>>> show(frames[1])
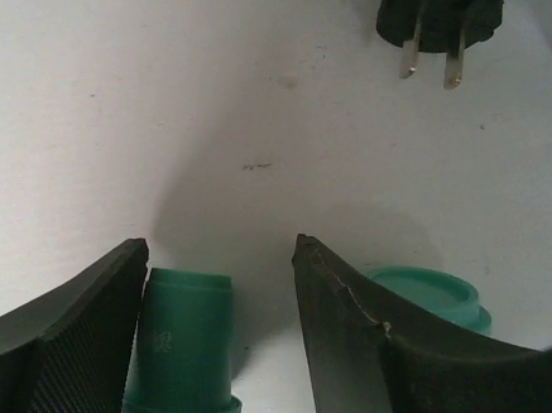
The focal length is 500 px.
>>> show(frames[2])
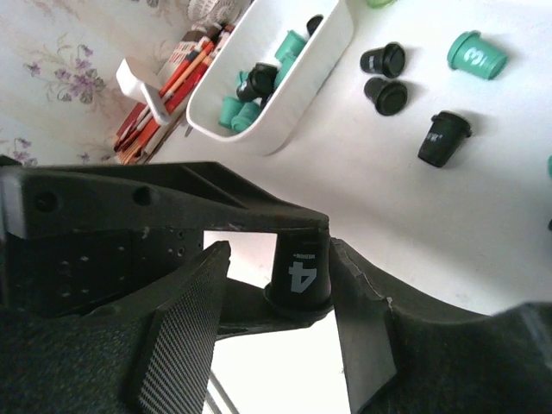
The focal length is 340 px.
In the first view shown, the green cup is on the left.
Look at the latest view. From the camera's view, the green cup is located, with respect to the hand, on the right.
